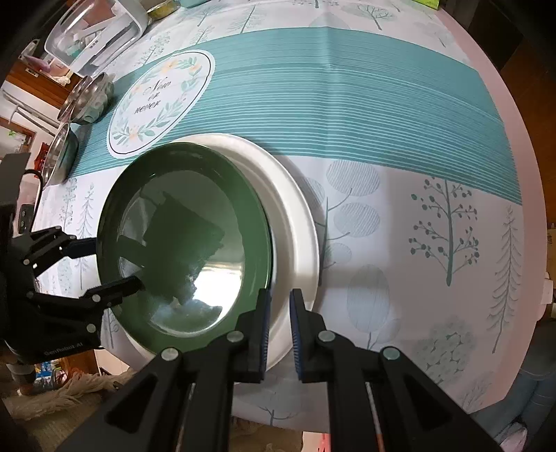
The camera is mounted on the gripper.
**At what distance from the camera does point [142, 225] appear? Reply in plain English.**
The z-distance from the camera to point [142, 225] is 159 mm.

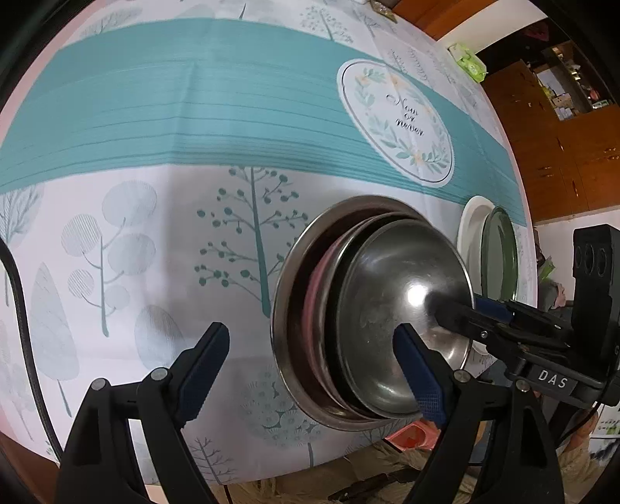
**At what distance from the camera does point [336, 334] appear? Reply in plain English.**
The z-distance from the camera to point [336, 334] is 97 mm.

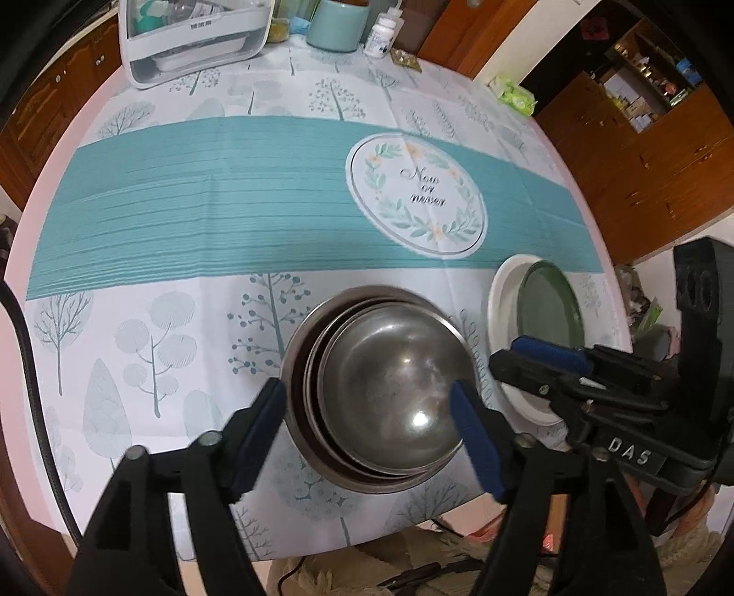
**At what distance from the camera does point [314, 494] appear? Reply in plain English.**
The z-distance from the camera to point [314, 494] is 193 mm.

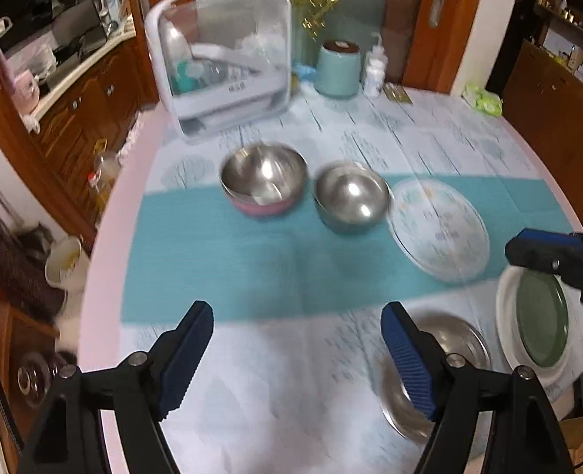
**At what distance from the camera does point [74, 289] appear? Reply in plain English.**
The z-distance from the camera to point [74, 289] is 1045 mm.

